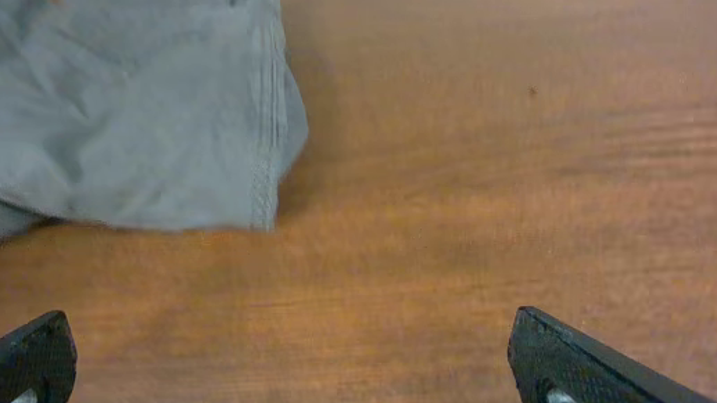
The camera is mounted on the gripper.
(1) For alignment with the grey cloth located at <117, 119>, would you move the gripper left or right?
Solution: Left.
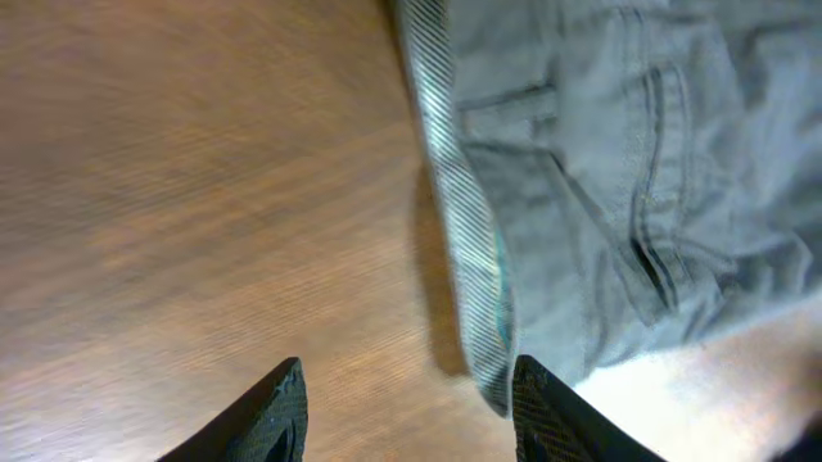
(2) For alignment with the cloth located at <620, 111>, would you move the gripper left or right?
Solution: Right.
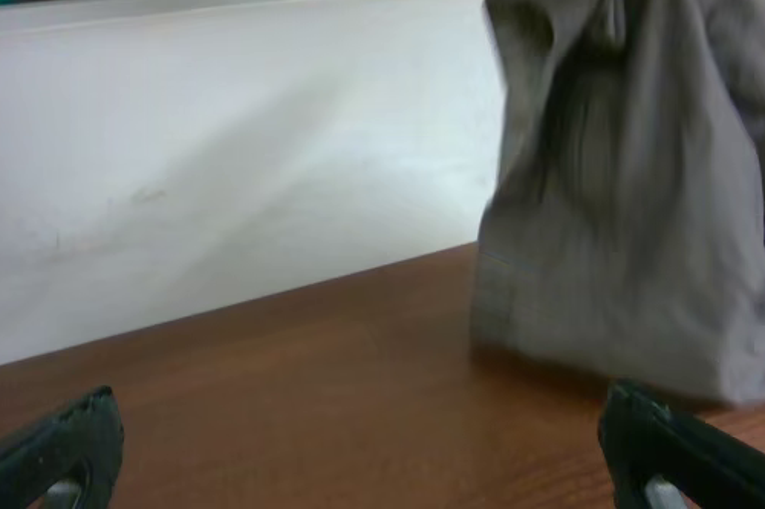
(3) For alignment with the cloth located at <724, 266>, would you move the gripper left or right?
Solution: Right.
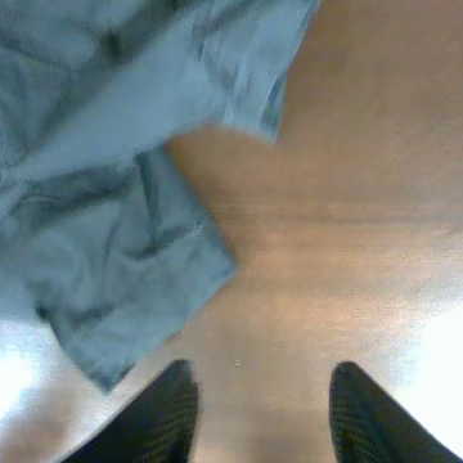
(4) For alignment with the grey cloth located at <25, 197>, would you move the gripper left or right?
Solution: Left.
